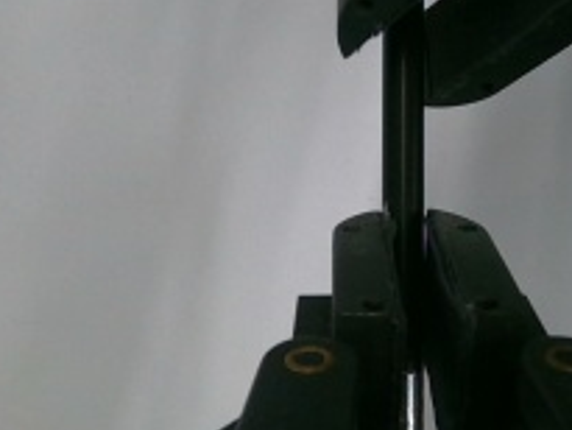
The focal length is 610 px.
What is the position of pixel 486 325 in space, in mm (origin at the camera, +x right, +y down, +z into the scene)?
(23, 13, 67)

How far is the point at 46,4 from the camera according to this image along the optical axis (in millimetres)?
214

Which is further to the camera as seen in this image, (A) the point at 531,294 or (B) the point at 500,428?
(A) the point at 531,294

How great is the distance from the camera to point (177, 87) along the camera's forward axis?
0.683 feet

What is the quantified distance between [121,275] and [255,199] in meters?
0.048

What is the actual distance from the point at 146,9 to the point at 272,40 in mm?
44

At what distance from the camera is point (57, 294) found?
0.195 m

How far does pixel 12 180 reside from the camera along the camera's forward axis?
0.664ft

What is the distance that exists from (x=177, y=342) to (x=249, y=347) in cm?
2.3

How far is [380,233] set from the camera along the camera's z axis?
88 millimetres

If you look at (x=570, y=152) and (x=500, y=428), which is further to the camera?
(x=570, y=152)

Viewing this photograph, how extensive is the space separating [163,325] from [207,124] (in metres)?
0.067

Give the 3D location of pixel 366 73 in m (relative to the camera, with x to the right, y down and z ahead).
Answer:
(0.028, -0.049, 0.209)

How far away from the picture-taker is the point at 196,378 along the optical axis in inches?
7.46

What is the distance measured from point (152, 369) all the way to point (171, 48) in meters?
0.106

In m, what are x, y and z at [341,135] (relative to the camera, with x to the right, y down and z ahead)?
(0.019, -0.027, 0.204)

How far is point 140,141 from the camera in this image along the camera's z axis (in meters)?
0.205

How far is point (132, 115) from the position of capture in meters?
0.206

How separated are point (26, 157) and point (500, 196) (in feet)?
0.513

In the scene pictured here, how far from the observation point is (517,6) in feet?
0.333

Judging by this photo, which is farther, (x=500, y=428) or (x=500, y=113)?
(x=500, y=113)
